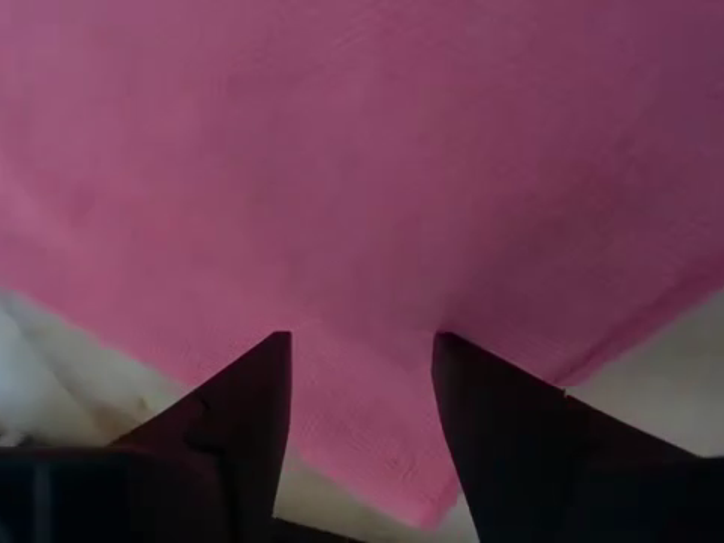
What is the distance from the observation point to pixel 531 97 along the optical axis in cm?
8.6

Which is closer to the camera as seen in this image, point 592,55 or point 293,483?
point 592,55

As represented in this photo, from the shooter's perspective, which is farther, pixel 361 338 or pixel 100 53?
pixel 361 338

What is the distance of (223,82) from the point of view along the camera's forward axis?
99 millimetres

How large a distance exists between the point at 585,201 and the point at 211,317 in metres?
0.107

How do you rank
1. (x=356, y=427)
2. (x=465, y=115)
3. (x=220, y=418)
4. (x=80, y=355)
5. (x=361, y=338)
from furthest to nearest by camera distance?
(x=80, y=355) > (x=356, y=427) > (x=361, y=338) > (x=465, y=115) > (x=220, y=418)

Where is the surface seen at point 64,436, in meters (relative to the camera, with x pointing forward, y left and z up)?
(0.249, 0.160, -0.089)

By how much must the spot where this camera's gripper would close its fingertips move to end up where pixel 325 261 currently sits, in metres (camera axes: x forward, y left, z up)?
(0.011, 0.012, 0.023)

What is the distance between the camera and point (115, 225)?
0.441ft

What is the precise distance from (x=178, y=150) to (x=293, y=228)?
0.107ft

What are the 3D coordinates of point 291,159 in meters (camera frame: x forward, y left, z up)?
(0.106, 0.015, 0.024)

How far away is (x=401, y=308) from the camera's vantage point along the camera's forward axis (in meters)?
0.123

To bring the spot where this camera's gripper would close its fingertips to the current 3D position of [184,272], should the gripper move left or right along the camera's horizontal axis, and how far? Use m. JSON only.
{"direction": "left", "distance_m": 0.054}

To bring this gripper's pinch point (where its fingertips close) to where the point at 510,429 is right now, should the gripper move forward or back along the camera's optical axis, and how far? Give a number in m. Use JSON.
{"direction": "back", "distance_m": 0.036}

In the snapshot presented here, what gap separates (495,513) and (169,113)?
0.336 ft

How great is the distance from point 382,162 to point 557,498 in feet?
0.219

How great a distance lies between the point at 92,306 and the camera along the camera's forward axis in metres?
0.164

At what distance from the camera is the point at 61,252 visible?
0.493 ft

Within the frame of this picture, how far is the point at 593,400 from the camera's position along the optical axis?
12.8cm

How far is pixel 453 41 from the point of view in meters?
0.084

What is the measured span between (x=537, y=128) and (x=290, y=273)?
68 millimetres

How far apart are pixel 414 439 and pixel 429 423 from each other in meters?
0.012

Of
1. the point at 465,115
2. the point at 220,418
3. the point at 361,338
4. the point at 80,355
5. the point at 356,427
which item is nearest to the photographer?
the point at 220,418

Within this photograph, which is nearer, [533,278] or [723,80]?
[723,80]

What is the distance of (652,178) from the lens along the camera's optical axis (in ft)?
0.290

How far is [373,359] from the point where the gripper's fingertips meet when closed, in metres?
0.029

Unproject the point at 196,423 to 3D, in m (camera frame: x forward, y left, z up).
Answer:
(0.063, 0.022, -0.020)
